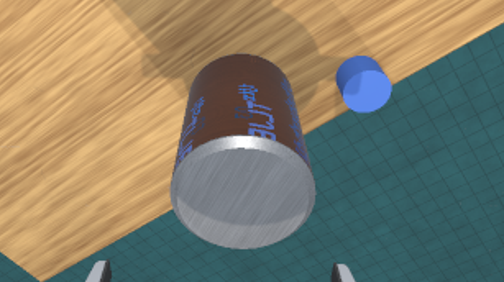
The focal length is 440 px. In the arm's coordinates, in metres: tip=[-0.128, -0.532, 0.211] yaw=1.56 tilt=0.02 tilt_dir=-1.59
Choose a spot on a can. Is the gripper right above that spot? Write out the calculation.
Can: at (242, 156)
Going straight down, the gripper lands at: (229, 37)
Error right in the image ≈ 0.008 m
Error up in the image ≈ -0.019 m
Image right, in the arm's axes = (cos(yaw), sin(yaw)) = (cos(1.56), sin(1.56)) = (0.011, 1.000)
Image up, in the arm's axes = (-sin(yaw), cos(yaw)) = (-1.000, 0.011)
Move = error right × image right + error up × image up = 0.008 × (0.011, 1.000) + (-0.019) × (-1.000, 0.011) = (0.019, 0.008) m
Target = tip + move = (-0.128, -0.532) + (0.019, 0.008) = (-0.109, -0.524) m
Length of the move = √(0.019² + 0.008²) = 0.021 m
Lined up (within 0.02 m)? 0.021 ≥ 0.02, so no
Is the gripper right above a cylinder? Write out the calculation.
Cylinder: at (363, 84)
Going straight down, the gripper lands at: (229, 37)
Error right in the image ≈ 0.086 m
Error up in the image ≈ -0.021 m
Image right, in the arm's axes = (cos(yaw), sin(yaw)) = (cos(1.56), sin(1.56)) = (0.011, 1.000)
Image up, in the arm's axes = (-sin(yaw), cos(yaw)) = (-1.000, 0.011)
Move = error right × image right + error up × image up = 0.086 × (0.011, 1.000) + (-0.021) × (-1.000, 0.011) = (0.022, 0.086) m
Target = tip + move = (-0.128, -0.532) + (0.022, 0.086) = (-0.106, -0.446) m
Length of the move = √(0.022² + 0.086²) = 0.089 m
Lined up (within 0.02 m)? 0.089 ≥ 0.02, so no
